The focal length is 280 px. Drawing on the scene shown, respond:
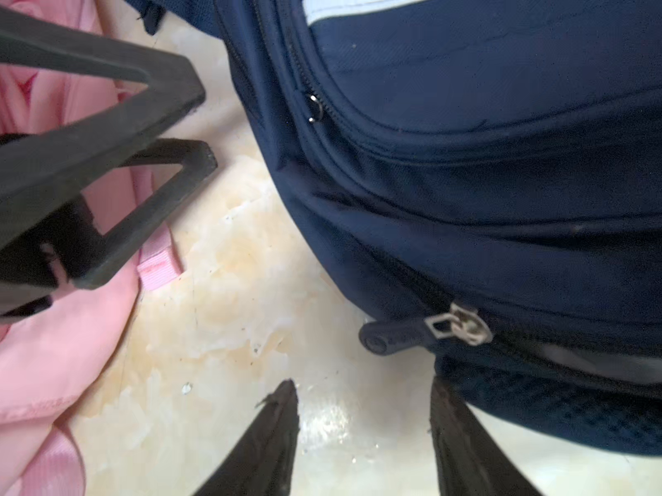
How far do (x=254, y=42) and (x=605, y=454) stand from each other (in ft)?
0.744

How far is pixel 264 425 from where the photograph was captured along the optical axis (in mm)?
80

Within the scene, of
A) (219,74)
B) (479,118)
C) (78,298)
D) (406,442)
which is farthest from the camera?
(219,74)

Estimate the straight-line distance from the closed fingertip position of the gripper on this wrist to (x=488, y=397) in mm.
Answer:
53

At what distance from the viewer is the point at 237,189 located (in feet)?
0.566

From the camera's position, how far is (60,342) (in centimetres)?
15.9

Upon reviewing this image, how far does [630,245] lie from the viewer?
0.283 feet

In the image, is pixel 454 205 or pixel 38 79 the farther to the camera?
pixel 38 79

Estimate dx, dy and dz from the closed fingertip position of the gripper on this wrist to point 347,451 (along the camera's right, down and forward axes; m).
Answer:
(-0.001, 0.046, 0.045)

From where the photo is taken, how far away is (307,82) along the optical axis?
113 mm

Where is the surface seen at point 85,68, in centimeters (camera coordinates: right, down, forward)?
(-7.9, -5.4, 9.7)

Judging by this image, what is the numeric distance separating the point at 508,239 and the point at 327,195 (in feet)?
0.246

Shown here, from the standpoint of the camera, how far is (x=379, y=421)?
0.137 m

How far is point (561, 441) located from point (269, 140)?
0.185 m

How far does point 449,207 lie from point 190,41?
0.657 feet

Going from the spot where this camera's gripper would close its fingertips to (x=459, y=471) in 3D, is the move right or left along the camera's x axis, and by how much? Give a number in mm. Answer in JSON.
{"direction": "right", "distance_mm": 25}

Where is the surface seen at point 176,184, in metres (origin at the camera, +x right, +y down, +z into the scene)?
(-0.078, -0.030, 0.149)

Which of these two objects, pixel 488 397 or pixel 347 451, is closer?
pixel 488 397

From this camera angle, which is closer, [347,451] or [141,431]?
[347,451]

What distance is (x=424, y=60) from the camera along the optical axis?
0.095 meters

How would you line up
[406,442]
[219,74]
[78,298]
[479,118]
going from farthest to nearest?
1. [219,74]
2. [78,298]
3. [406,442]
4. [479,118]

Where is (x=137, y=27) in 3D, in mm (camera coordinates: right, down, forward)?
(-135, -145, 209)

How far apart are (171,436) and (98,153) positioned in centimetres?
15.3

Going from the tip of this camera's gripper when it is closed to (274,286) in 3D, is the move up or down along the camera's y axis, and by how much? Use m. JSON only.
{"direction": "up", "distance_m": 0.030}

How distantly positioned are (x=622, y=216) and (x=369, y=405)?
126 mm

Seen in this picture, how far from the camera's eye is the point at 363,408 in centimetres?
14.0

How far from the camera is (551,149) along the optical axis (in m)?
0.081
